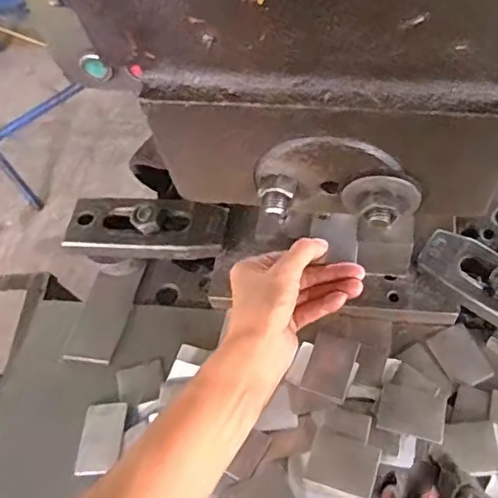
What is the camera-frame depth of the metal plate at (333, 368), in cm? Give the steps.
Opposite edges: (344, 338), (322, 399)
Physical size across the line of sight ~ 5.0 cm
Apparent size = sqrt((344 - 322)**2 + (399 - 338)**2) = 65 px
Focal length ~ 550 px
Depth = focal length * physical size / apparent size = 550 * 5.0 / 65 = 42.3 cm
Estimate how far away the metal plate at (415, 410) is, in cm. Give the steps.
Opposite edges: (378, 403), (445, 420)
Physical size across the line of sight ~ 5.2 cm
Apparent size = sqrt((445 - 378)**2 + (420 - 403)**2) = 69 px
Depth = focal length * physical size / apparent size = 550 * 5.2 / 69 = 41.4 cm
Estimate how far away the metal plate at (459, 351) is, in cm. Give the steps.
Opposite edges: (441, 330), (477, 385)
Physical size across the line of sight ~ 5.3 cm
Apparent size = sqrt((477 - 441)**2 + (385 - 330)**2) = 66 px
Depth = focal length * physical size / apparent size = 550 * 5.3 / 66 = 44.2 cm
